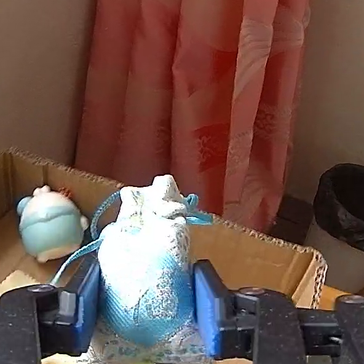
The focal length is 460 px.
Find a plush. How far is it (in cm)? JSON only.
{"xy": [47, 226], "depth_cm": 31.1}
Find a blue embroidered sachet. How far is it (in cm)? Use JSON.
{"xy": [142, 283], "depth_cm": 12.0}
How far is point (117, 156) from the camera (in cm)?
83.3
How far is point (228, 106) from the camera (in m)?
0.75
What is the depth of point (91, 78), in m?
0.78
